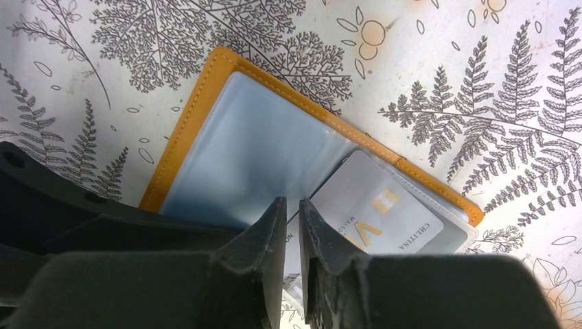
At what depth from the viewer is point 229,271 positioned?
4.2cm

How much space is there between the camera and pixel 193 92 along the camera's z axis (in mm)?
139

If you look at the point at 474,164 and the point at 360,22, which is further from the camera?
the point at 474,164

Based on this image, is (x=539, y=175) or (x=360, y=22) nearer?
(x=360, y=22)

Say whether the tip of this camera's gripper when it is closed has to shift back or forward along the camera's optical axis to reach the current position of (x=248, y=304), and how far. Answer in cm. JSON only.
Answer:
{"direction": "back", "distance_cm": 9.6}

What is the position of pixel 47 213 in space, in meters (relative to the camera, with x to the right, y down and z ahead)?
(-0.102, 0.019, 0.121)

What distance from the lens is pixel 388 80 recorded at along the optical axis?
13.7 centimetres

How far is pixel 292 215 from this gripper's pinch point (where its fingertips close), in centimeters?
0.8

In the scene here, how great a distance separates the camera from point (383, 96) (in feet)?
0.456

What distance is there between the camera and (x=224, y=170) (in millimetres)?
145

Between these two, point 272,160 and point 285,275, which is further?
point 285,275

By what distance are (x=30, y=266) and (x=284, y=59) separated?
0.120m

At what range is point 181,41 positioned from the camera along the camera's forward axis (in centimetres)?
13.3

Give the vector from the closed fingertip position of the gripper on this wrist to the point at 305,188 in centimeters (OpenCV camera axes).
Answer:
(0.7, -0.8, 0.0)

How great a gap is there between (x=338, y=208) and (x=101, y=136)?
125 millimetres

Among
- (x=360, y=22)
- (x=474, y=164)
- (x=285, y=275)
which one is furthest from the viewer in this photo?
(x=285, y=275)

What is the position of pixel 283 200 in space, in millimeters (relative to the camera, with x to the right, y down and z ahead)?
(-5, 16, 142)

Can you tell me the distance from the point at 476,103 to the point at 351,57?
6.4 centimetres

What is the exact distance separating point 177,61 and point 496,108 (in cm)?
15.1

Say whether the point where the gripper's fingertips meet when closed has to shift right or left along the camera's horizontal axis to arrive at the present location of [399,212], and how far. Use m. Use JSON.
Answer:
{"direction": "right", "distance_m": 0.051}

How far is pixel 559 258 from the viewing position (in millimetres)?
168

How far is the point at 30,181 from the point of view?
4.68 inches

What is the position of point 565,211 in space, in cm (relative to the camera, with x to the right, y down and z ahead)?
(14.5, 2.3, 15.7)

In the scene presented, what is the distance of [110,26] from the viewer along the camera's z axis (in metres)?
0.131

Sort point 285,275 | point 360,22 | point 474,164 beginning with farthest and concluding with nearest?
1. point 285,275
2. point 474,164
3. point 360,22

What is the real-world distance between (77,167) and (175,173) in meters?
0.054

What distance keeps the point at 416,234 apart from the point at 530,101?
8.3 centimetres
